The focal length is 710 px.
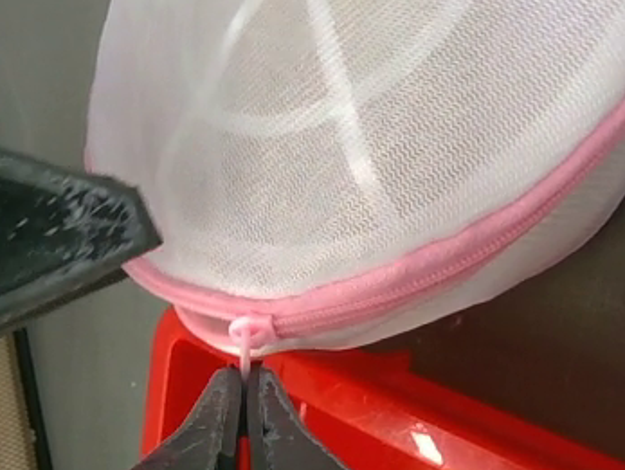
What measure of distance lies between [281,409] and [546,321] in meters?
0.16

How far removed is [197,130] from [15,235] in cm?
4.4

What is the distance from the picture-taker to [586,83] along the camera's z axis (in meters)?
0.13

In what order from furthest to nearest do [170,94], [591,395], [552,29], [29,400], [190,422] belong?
[29,400], [591,395], [170,94], [552,29], [190,422]

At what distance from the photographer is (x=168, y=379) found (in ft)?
0.89

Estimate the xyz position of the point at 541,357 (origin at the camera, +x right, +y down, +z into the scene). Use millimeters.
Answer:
(80, 43, 249)

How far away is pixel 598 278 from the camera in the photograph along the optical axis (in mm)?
237

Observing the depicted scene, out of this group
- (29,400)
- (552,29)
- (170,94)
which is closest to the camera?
(552,29)

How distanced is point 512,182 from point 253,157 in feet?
0.17

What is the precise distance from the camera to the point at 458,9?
0.14 m

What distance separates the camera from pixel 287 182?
142 mm

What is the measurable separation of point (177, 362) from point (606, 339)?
154 millimetres

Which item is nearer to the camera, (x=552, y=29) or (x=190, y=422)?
(x=190, y=422)

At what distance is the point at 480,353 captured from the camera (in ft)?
0.87

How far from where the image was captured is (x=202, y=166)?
150 millimetres

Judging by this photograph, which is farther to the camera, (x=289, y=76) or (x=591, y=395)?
(x=591, y=395)

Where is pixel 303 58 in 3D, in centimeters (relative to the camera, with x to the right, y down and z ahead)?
(-0.2, -3.5, 14.4)

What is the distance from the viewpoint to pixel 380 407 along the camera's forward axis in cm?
19.9

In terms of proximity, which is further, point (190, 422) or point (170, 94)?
point (170, 94)

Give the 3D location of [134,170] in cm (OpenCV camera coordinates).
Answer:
(-3.9, -1.4, 15.4)

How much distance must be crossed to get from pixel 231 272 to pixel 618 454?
0.16m

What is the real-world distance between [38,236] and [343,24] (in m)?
0.07

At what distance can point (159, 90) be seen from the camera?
15.5 centimetres
